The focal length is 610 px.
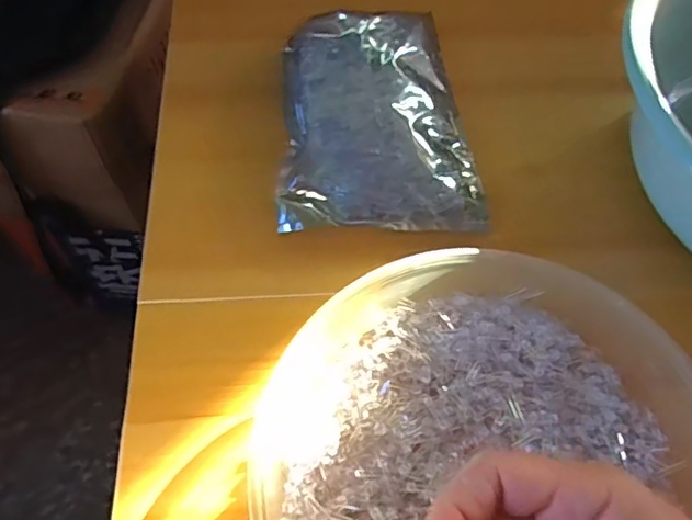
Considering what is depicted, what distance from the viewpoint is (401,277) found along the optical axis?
1.105 ft

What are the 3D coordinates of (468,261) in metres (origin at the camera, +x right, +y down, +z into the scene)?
(0.068, 0.001, 0.337)

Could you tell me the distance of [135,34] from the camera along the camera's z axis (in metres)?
0.559

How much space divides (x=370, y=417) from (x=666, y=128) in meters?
0.217

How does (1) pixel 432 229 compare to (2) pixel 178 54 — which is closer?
(1) pixel 432 229

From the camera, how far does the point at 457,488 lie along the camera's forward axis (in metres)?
0.217

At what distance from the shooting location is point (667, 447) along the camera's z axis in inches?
12.59

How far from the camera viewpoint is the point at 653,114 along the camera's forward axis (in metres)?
0.326

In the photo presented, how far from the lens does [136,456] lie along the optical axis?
0.320m

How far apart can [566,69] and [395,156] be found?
151 mm

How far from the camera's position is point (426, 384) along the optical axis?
0.333 meters

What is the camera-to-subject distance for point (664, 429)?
1.063ft

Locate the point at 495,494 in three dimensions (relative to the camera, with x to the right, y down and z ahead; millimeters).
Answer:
(52, 82, 215)

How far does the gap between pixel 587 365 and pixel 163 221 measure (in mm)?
269

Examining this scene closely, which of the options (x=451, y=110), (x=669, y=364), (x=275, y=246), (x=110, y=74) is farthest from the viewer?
(x=110, y=74)

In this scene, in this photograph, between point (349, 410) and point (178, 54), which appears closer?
point (349, 410)

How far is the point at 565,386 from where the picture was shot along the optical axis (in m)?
0.336

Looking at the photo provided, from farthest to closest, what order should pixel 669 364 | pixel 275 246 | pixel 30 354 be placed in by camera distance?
pixel 30 354, pixel 275 246, pixel 669 364

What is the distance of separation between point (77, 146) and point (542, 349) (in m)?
0.407

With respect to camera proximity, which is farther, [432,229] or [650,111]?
[432,229]

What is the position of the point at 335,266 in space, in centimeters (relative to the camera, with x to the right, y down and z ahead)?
(-0.7, 0.4, 38.4)

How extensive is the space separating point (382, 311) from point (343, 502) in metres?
0.105

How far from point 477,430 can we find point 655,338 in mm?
105
